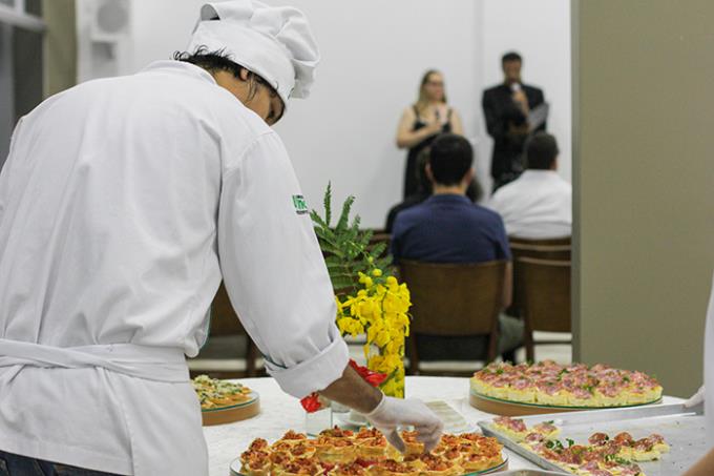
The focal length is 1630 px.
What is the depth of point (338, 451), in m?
3.487
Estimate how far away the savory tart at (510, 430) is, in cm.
368.8
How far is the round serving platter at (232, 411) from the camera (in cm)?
394.0
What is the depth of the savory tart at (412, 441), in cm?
346.6
